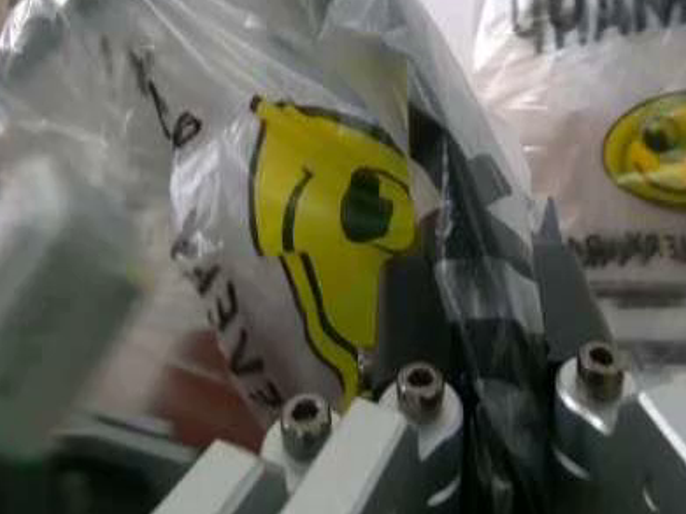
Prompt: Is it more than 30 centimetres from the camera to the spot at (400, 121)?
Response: No.

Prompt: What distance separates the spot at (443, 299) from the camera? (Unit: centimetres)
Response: 10.8 centimetres.

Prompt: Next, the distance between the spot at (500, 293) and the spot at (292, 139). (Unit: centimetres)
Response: 6.5 centimetres.

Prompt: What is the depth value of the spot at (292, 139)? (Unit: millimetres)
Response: 145 millimetres.

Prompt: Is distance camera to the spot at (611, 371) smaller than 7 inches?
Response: Yes.

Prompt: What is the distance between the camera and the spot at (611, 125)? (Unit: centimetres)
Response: 38.3 centimetres.

